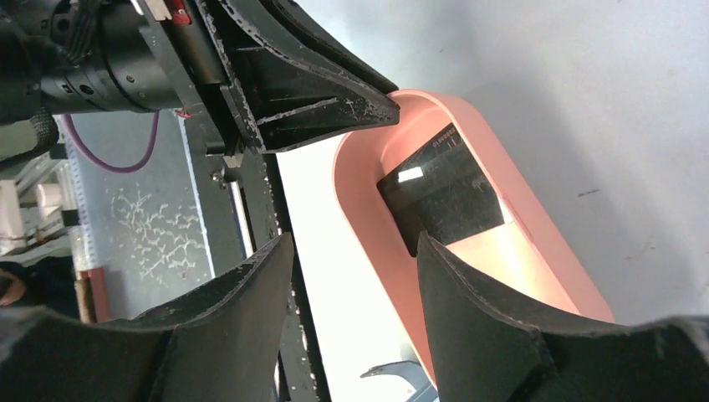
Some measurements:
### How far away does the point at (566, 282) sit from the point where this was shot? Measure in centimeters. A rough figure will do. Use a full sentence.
The camera is separated from the point at (566, 282) by 16 centimeters.

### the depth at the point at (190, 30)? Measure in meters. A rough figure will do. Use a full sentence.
Along the camera's viewing axis, the point at (190, 30) is 0.14 meters out.

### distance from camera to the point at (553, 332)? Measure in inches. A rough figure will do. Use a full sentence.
The point at (553, 332) lies at roughly 2 inches from the camera.

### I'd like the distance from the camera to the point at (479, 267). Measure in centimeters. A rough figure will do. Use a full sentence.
The distance from the camera to the point at (479, 267) is 22 centimeters.

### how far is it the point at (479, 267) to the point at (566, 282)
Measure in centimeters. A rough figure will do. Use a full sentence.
The actual distance between the point at (479, 267) and the point at (566, 282) is close to 7 centimeters.

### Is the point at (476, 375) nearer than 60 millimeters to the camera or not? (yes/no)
no

